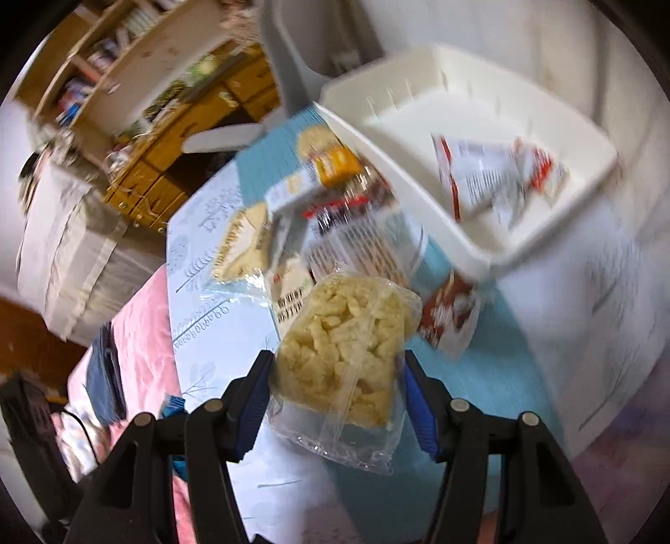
Are the camera and the spot at pixel (360,207) separated by more than 500 mm?
=> No
Are the camera and the spot at pixel (146,265) separated by more than 2000 mm?
=> No
Are the camera and the spot at pixel (289,150) separated by more than 740 mm?
=> No
Are the camera and the spot at pixel (210,171) separated by more than 2000 mm?
=> No
Are the camera and the spot at pixel (197,257) separated by more than 200 mm?
=> Yes
Are the camera and the spot at pixel (174,133) separated by more than 370 mm?
=> Yes
distance the spot at pixel (174,133) and the spot at pixel (146,265)
In millimetres, please. Digits only.
=> 798
